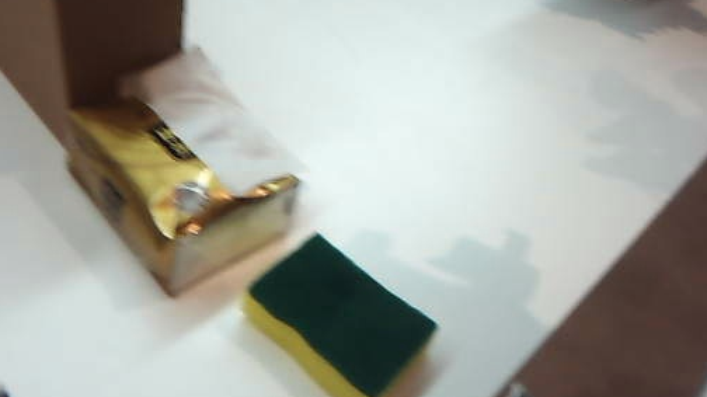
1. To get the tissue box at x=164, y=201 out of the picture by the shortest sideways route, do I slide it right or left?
left
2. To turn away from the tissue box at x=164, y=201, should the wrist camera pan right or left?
right
